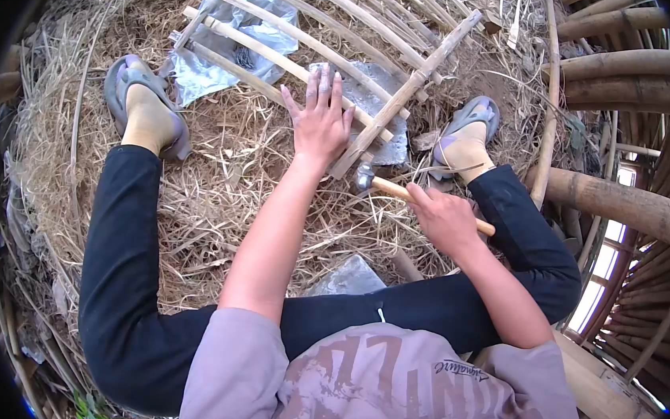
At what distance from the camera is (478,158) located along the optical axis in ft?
1.50

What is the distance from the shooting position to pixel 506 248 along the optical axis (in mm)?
437

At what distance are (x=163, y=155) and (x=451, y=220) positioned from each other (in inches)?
21.54

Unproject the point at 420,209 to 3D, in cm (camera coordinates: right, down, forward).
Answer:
(13.3, 0.0, 36.8)

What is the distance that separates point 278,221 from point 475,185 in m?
0.42

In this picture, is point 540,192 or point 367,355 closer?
point 367,355

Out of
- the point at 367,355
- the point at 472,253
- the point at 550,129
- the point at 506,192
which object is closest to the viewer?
the point at 367,355

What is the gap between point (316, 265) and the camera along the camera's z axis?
1.920ft

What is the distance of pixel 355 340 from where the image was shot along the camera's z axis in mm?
252

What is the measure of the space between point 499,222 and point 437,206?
0.21 meters

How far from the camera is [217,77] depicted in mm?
391

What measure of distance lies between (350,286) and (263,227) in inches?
11.70

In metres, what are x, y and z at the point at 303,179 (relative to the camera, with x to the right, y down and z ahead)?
(-0.047, -0.044, 0.360)

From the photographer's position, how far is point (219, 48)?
391mm

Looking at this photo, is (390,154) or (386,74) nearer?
(386,74)

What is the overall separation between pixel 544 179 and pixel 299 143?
60.5 centimetres

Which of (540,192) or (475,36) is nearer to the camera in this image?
(540,192)

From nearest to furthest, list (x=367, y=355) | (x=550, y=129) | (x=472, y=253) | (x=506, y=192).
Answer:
(x=367, y=355), (x=472, y=253), (x=506, y=192), (x=550, y=129)

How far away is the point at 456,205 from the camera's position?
0.34 m

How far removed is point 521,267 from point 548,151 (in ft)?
1.13

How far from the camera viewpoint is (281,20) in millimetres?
348

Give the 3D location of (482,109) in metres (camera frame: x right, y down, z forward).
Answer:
(0.368, -0.253, 0.493)

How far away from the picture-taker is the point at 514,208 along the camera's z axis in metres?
0.40
